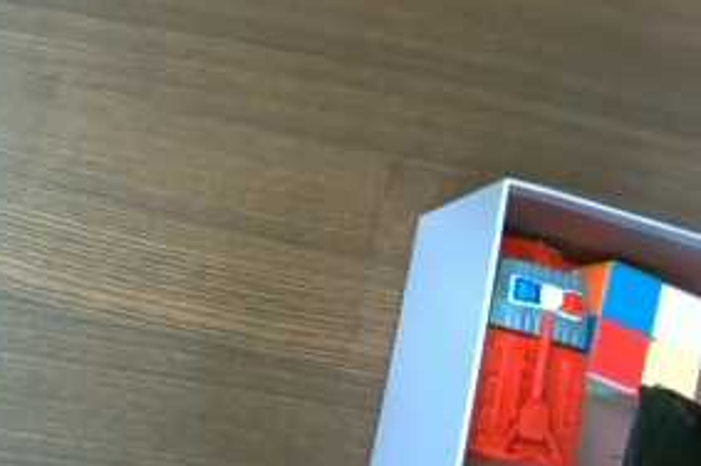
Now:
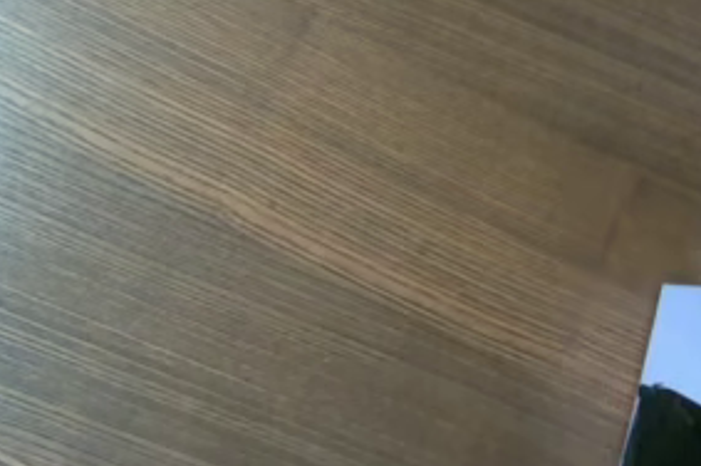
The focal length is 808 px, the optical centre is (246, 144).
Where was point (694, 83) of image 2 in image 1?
[421, 68]
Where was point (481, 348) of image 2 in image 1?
[272, 352]
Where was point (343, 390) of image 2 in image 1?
[147, 423]
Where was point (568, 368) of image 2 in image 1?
[358, 352]
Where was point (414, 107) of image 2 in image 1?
[167, 145]
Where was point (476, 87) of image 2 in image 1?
[222, 115]
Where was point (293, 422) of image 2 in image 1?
[104, 465]
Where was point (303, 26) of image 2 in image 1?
[48, 93]
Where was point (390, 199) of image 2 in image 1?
[159, 234]
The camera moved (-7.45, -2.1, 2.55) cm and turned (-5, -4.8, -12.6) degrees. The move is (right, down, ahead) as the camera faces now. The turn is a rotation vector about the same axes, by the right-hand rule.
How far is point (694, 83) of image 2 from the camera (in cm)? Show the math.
Same point in image 1: (421, 68)
Lens distortion: small
Without the rotation = (421, 68) rotated by (5, 4.8, 12.6) degrees = (516, 43)
Disparity in x = 516 - 694 = -178 px
Pixels from centre = 516 - 246 = 270 px
Depth = (focal length × move right - pixels from centre × move ahead) / disparity = (808 × (-7.45) - 270 × 2.55) / (-178) = (-6019.6 - 688.5) / (-178) = -6708.1 / (-178) = 37.7 cm
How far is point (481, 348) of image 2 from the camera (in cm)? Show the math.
Same point in image 1: (272, 352)
Lens distortion: small
Without the rotation = (272, 352) rotated by (5, 4.8, 12.6) degrees = (301, 287)
Disparity in x = 301 - 481 = -180 px
Pixels from centre = 301 - 246 = 55 px
Depth = (focal length × move right - pixels from centre × move ahead) / disparity = (808 × (-7.45) - 55 × 2.55) / (-180) = (-6019.6 - 140.25) / (-180) = -6159.85 / (-180) = 34.2 cm
